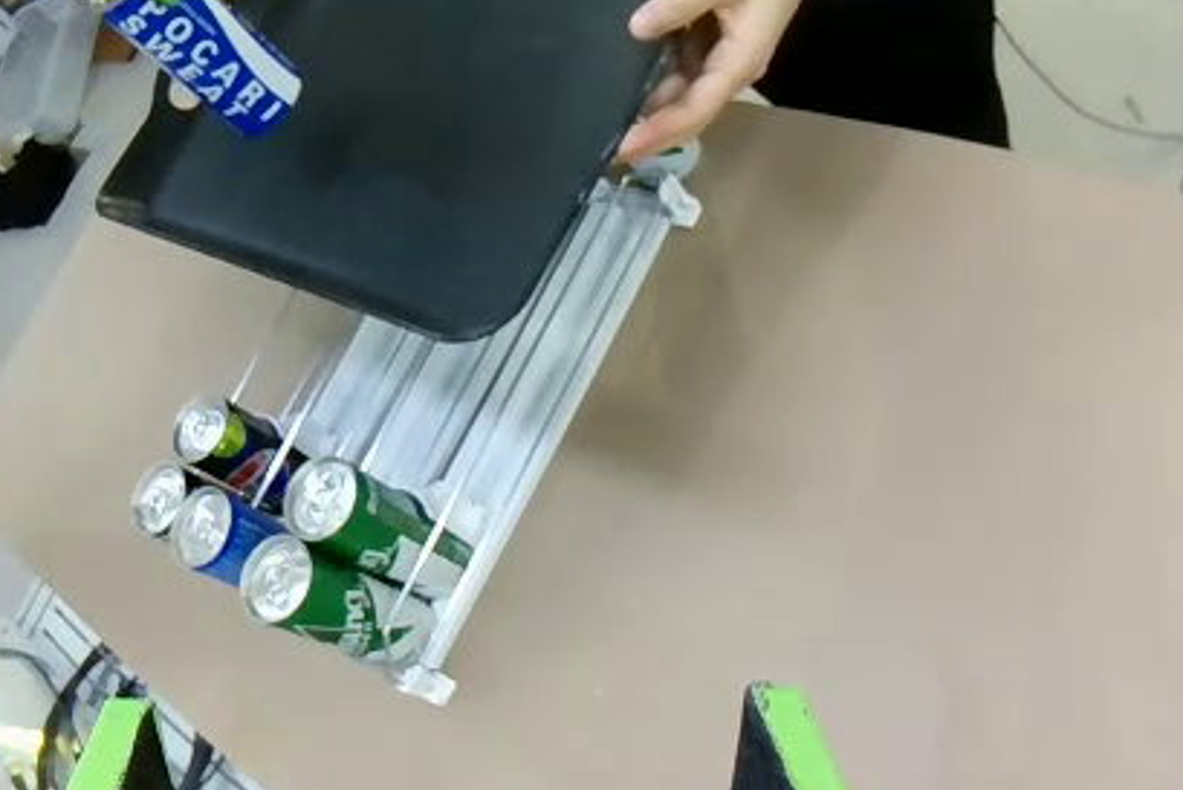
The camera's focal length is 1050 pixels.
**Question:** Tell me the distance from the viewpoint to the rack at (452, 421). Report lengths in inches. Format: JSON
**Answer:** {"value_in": 29.1}

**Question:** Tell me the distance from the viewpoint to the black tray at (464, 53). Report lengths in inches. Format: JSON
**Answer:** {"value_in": 24.6}

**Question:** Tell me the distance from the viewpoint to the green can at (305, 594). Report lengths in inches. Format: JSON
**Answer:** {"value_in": 22.4}

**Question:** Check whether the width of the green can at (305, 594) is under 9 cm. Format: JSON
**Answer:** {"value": true}

